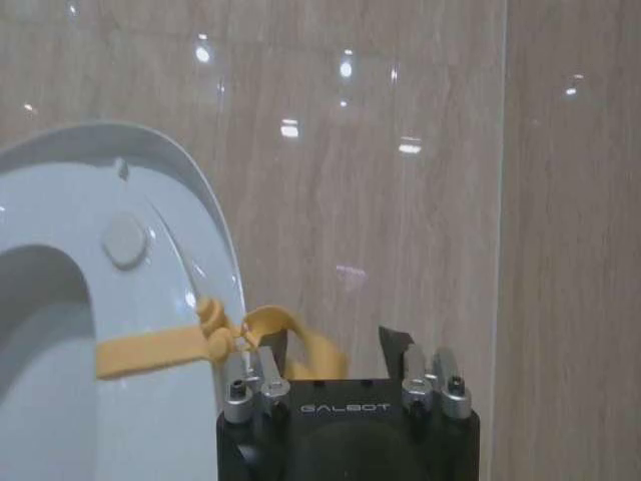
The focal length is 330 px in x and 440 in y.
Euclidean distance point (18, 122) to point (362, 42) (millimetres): 631
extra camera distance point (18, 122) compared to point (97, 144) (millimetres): 245
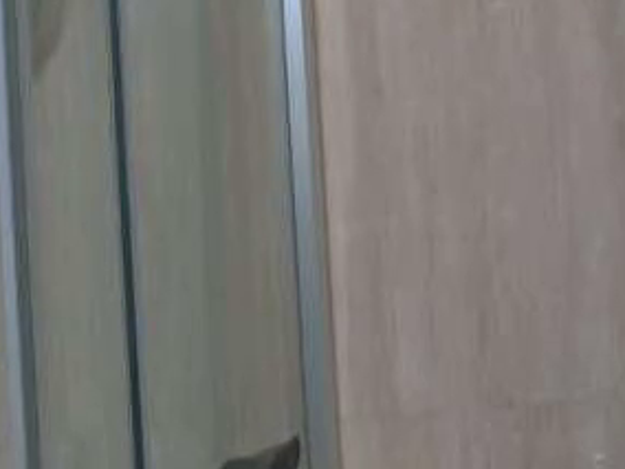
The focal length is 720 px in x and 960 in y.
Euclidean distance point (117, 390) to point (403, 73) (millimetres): 500
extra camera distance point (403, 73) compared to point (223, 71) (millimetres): 149
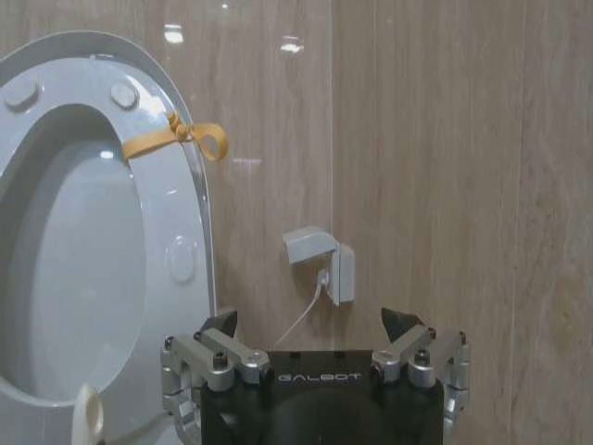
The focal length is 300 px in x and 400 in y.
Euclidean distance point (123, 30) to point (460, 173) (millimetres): 763
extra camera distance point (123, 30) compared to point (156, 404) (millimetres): 327
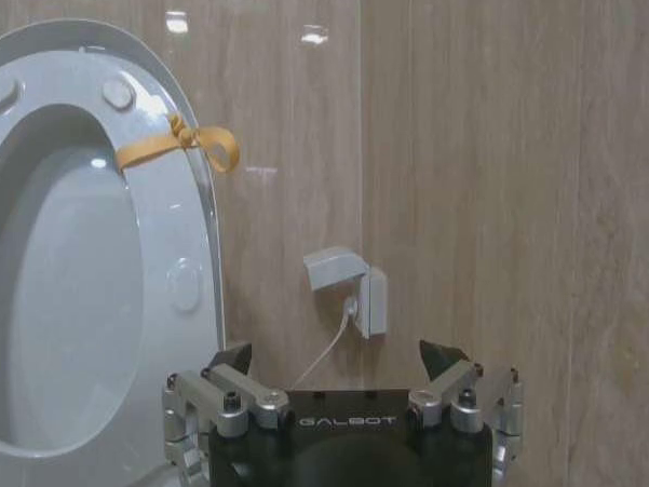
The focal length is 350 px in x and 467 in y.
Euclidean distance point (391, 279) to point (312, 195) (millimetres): 221
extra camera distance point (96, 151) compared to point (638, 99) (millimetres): 188
